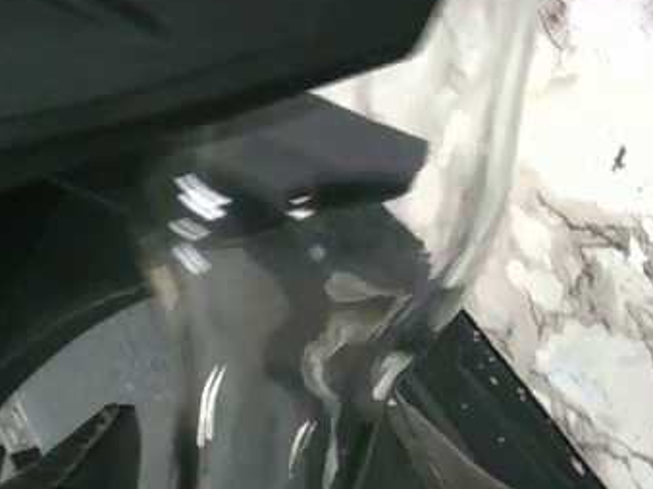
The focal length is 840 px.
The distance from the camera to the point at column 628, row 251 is 29 cm.
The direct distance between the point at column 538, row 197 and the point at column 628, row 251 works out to 4 cm.
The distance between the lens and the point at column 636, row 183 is 29 cm.
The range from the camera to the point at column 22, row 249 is 17 cm.
